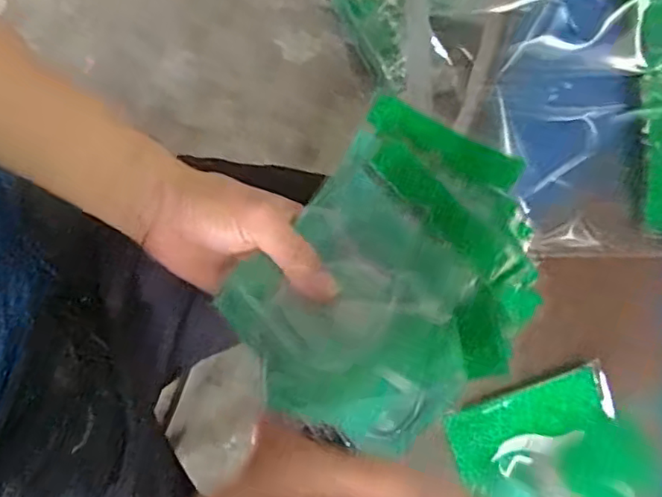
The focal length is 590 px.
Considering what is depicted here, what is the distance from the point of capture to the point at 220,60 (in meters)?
1.14

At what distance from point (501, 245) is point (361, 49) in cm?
94.6

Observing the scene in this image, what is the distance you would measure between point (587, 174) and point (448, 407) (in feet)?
0.62

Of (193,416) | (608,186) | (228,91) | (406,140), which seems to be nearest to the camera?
(406,140)

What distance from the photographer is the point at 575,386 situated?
363mm

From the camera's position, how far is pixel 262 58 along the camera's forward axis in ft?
3.87

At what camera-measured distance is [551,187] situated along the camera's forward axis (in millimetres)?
388

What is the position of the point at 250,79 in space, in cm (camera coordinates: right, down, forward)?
(-15.5, -32.3, 112.6)

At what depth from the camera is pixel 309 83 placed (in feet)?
3.93

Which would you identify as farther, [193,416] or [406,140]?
[193,416]

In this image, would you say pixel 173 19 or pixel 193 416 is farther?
pixel 173 19

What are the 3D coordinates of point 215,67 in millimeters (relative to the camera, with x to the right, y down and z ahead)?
(-222, -347, 1128)

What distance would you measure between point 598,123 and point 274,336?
25.9 centimetres

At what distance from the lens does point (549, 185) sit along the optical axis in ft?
1.27

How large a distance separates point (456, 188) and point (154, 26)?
1017 millimetres

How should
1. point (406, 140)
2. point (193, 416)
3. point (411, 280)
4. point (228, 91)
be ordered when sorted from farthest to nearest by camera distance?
point (228, 91) → point (193, 416) → point (406, 140) → point (411, 280)

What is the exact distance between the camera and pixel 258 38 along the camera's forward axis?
120.7 cm

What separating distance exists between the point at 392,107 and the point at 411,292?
0.12m

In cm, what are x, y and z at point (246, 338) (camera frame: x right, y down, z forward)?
(-5.0, 5.3, 34.6)

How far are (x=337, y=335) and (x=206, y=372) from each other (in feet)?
2.54

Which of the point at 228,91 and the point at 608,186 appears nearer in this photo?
the point at 608,186

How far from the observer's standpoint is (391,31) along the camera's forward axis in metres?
1.17

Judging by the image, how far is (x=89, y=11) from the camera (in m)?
1.19
